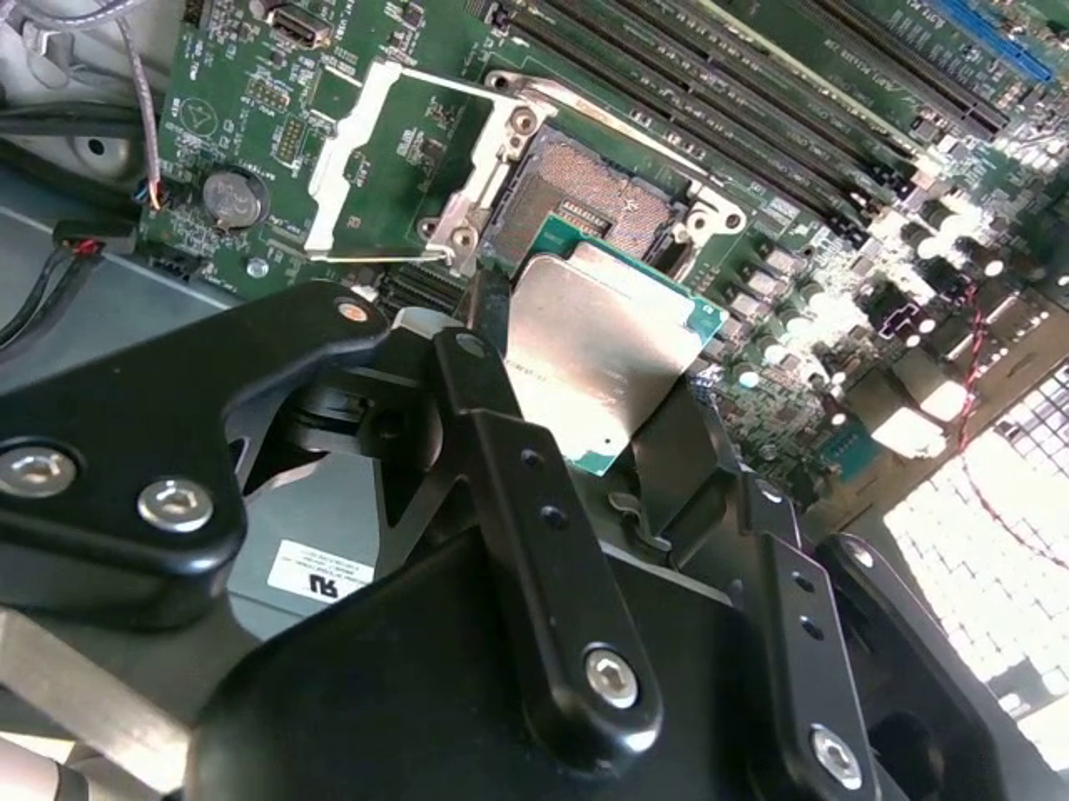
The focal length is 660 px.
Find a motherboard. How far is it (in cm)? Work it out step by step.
Location: (832, 171)
Edges: (146, 252), (1033, 252)
Apparent span = 1033 - 146 = 887 px
Physical span ≈ 32.9 cm
Depth = focal length · physical span / apparent span = 660 · 32.9 / 887 = 24.5 cm
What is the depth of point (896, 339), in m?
0.264
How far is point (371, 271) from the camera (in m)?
0.245
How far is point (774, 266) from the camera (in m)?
0.239
